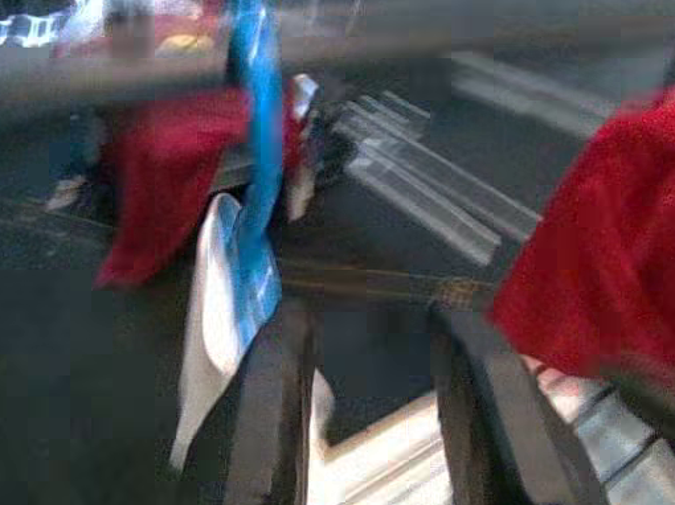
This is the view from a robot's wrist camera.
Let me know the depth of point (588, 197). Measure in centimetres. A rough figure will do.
The depth is 51 cm.
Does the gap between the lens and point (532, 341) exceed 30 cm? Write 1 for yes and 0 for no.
1
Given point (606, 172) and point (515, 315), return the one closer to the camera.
It's point (606, 172).
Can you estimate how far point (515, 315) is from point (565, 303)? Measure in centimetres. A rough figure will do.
roughly 6 cm
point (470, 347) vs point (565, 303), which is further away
Point (565, 303), by depth.
